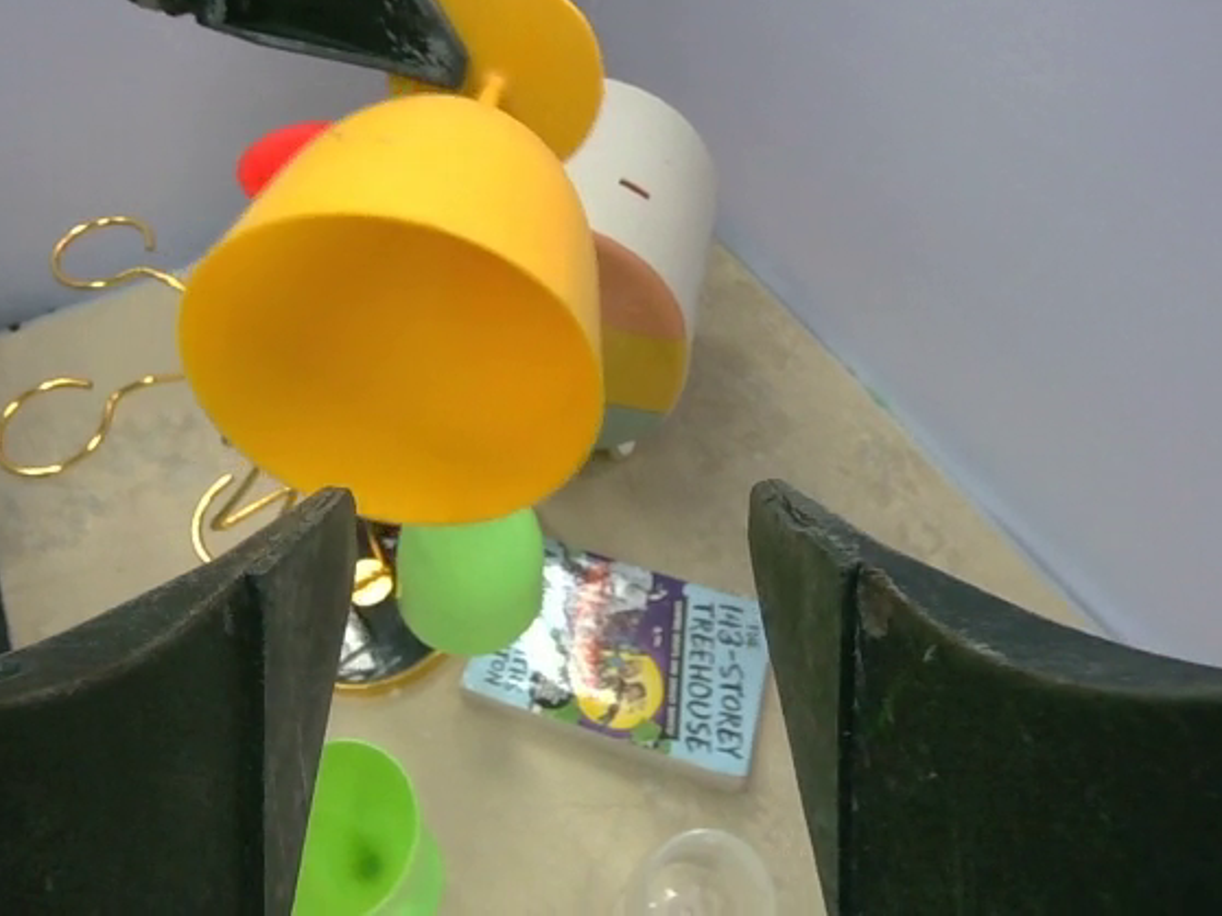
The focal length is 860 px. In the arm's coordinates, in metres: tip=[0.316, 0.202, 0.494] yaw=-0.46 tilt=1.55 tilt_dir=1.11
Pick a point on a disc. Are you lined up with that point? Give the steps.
Disc: pixel (525, 31)
Spot straight below the gripper: (529, 902)
Gap right in the picture ≈ -0.007 m
Gap up in the picture ≈ 0.191 m
Picture right, in the arm's axes = (cos(yaw), sin(yaw)) = (cos(-0.46), sin(-0.46)) = (0.896, -0.444)
Picture up, in the arm's axes = (-sin(yaw), cos(yaw)) = (0.444, 0.896)
Move = gap right × picture right + gap up × picture up = -0.007 × (0.896, -0.444) + 0.191 × (0.444, 0.896) = (0.079, 0.174) m
Goal = tip + move = (0.316, 0.202) + (0.079, 0.174) = (0.395, 0.376) m
Length of the move = √(0.079² + 0.174²) = 0.191 m
Lined up (within 0.02 m)? 0.191 ≥ 0.02, so no
